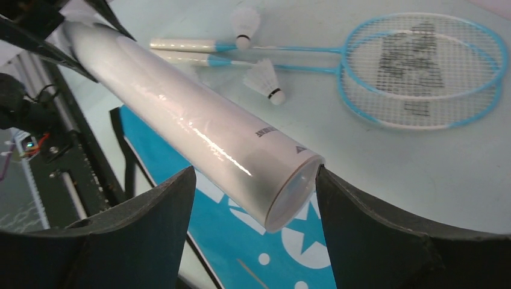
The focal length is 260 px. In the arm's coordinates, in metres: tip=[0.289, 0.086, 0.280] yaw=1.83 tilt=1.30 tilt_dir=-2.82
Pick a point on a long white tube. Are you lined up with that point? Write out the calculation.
Long white tube: pixel (260, 165)
Going straight down, the gripper lands at: (261, 183)
Offset right in the image ≈ -0.001 m
Offset up in the image ≈ 0.012 m
Image right, in the arm's axes = (cos(yaw), sin(yaw)) = (cos(1.83), sin(1.83)) = (-0.256, 0.967)
Image up, in the arm's axes = (-sin(yaw), cos(yaw)) = (-0.967, -0.256)
Move = offset right × image right + offset up × image up = -0.001 × (-0.256, 0.967) + 0.012 × (-0.967, -0.256) = (-0.011, -0.004) m
Goal = tip + move = (0.289, 0.086) + (-0.011, -0.004) = (0.278, 0.082) m
Distance to move = √((-0.011)² + (-0.004)²) = 0.012 m
Lined up (within 0.02 m)? 0.012 < 0.02, so yes
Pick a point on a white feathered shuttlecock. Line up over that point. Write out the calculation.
White feathered shuttlecock: pixel (245, 18)
Going straight down, the gripper lands at: (261, 183)
Offset right in the image ≈ -0.068 m
Offset up in the image ≈ 0.383 m
Image right, in the arm's axes = (cos(yaw), sin(yaw)) = (cos(1.83), sin(1.83)) = (-0.256, 0.967)
Image up, in the arm's axes = (-sin(yaw), cos(yaw)) = (-0.967, -0.256)
Move = offset right × image right + offset up × image up = -0.068 × (-0.256, 0.967) + 0.383 × (-0.967, -0.256) = (-0.353, -0.164) m
Goal = tip + move = (0.289, 0.086) + (-0.353, -0.164) = (-0.064, -0.078) m
Distance to move = √((-0.353)² + (-0.164)²) = 0.389 m
Lined up before the move (within 0.02 m)? 0.389 ≥ 0.02, so no
